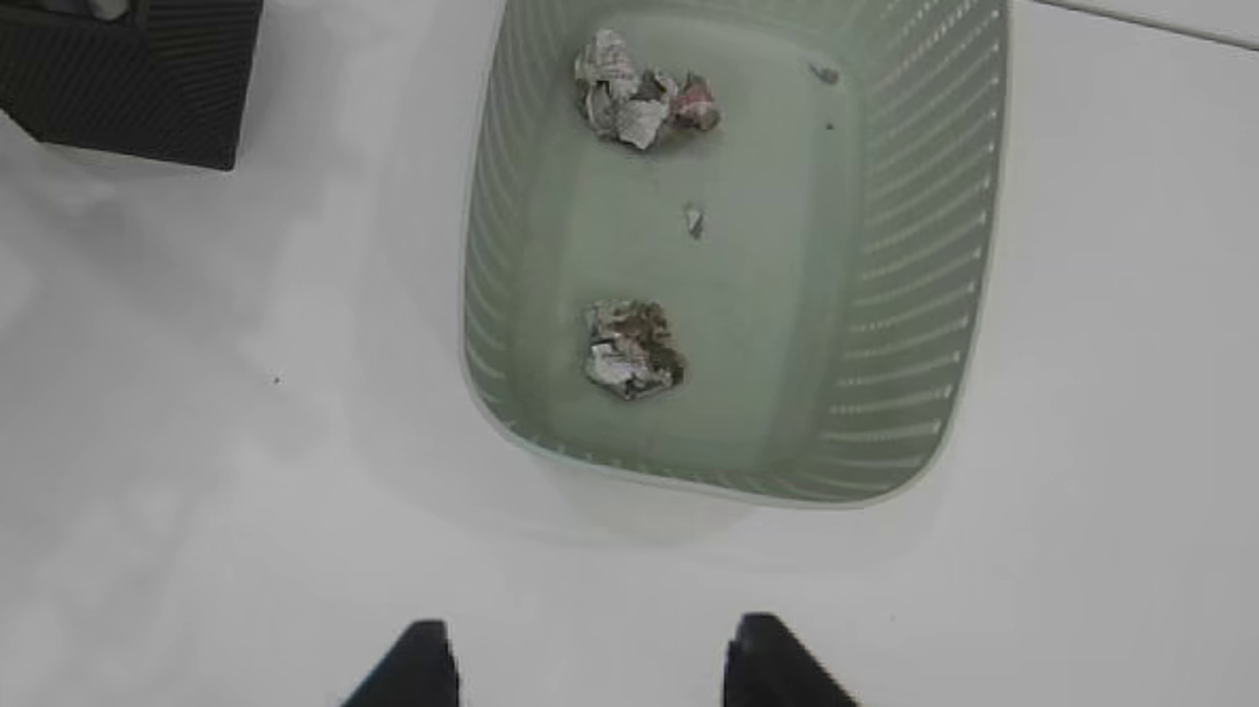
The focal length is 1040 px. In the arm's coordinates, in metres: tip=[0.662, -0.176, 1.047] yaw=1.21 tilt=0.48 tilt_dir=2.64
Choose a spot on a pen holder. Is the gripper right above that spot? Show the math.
Pen holder: at (128, 56)
Spot straight below the gripper: (521, 534)
Error right in the picture ~ -0.114 m
Error up in the picture ~ 0.142 m
Picture right, in the arm's axes = (cos(yaw), sin(yaw)) = (cos(1.21), sin(1.21)) = (0.353, 0.936)
Picture up, in the arm's axes = (-sin(yaw), cos(yaw)) = (-0.936, 0.353)
Move = error right * picture right + error up * picture up = -0.114 * (0.353, 0.936) + 0.142 * (-0.936, 0.353) = (-0.173, -0.057) m
Goal = tip + move = (0.662, -0.176) + (-0.173, -0.057) = (0.489, -0.233) m
Distance to move = sqrt((-0.173)**2 + (-0.057)**2) = 0.182 m
Lined up (within 0.02 m)? 0.182 >= 0.02, so no
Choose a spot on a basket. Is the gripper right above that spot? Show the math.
Basket: at (933, 279)
Spot straight below the gripper: (521, 534)
Error right in the picture ~ 0.134 m
Error up in the picture ~ 0.086 m
Picture right, in the arm's axes = (cos(yaw), sin(yaw)) = (cos(1.21), sin(1.21)) = (0.353, 0.936)
Picture up, in the arm's axes = (-sin(yaw), cos(yaw)) = (-0.936, 0.353)
Move = error right * picture right + error up * picture up = 0.134 * (0.353, 0.936) + 0.086 * (-0.936, 0.353) = (-0.033, 0.156) m
Goal = tip + move = (0.662, -0.176) + (-0.033, 0.156) = (0.629, -0.020) m
Distance to move = sqrt((-0.033)**2 + 0.156**2) = 0.159 m
Lined up (within 0.02 m)? 0.159 >= 0.02, so no
